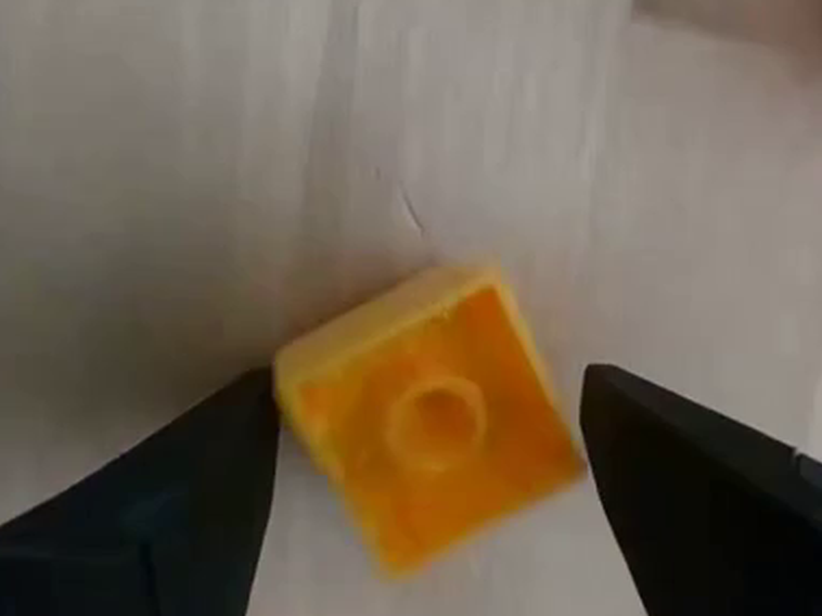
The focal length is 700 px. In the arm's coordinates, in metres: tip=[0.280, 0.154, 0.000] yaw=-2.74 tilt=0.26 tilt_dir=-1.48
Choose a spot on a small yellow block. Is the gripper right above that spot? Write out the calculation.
Small yellow block: pixel (426, 417)
Where the gripper would land: (430, 413)
Offset right in the image ≈ -0.003 m
Offset up in the image ≈ 0.003 m
Image right, in the arm's axes = (cos(yaw), sin(yaw)) = (cos(-2.74), sin(-2.74)) = (-0.920, -0.391)
Image up, in the arm's axes = (-sin(yaw), cos(yaw)) = (0.391, -0.920)
Move = offset right · image right + offset up · image up = -0.003 · (-0.920, -0.391) + 0.003 · (0.391, -0.920) = (0.004, -0.002) m
Goal = tip + move = (0.280, 0.154) + (0.004, -0.002) = (0.284, 0.152) m
Length of the move = √(0.004² + (-0.002)²) = 0.004 m
Lined up (within 0.02 m)? 0.004 < 0.02, so yes
